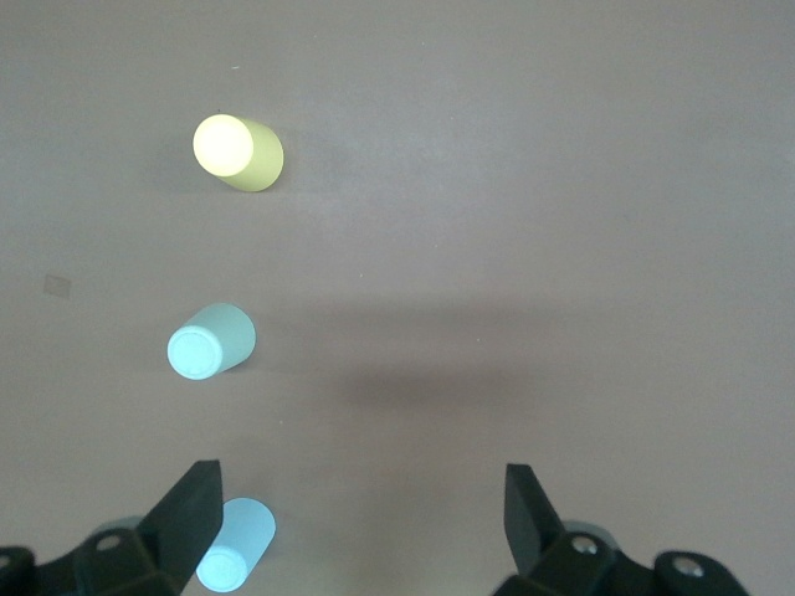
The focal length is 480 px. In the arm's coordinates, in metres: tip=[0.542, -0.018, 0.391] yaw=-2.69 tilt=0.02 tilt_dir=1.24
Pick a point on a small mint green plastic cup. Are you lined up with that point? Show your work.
Small mint green plastic cup: at (216, 340)
Spot straight below the gripper: (393, 306)
Gap right in the picture ≈ -0.175 m
Gap up in the picture ≈ -0.021 m
Picture right, in the arm's axes = (cos(yaw), sin(yaw)) = (cos(-2.69), sin(-2.69)) = (-0.900, -0.436)
Picture up, in the arm's axes = (-sin(yaw), cos(yaw)) = (0.436, -0.900)
Move = gap right × picture right + gap up × picture up = -0.175 × (-0.900, -0.436) + (-0.021) × (0.436, -0.900) = (0.148, 0.095) m
New position = tip + move = (0.542, -0.018) + (0.148, 0.095) = (0.690, 0.077) m
Length of the move = √(0.148² + 0.095²) = 0.176 m
Lined up (within 0.02 m)? 0.176 ≥ 0.02, so no
